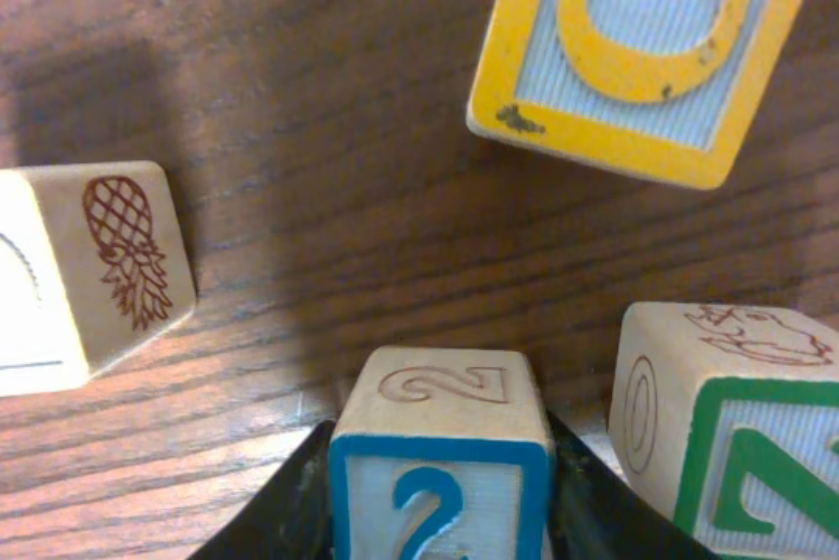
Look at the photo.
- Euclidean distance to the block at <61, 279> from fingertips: 65 millimeters.
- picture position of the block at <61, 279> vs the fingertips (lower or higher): Higher.
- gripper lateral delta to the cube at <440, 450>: 3 millimeters to the right.
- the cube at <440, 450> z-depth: 70 millimeters.
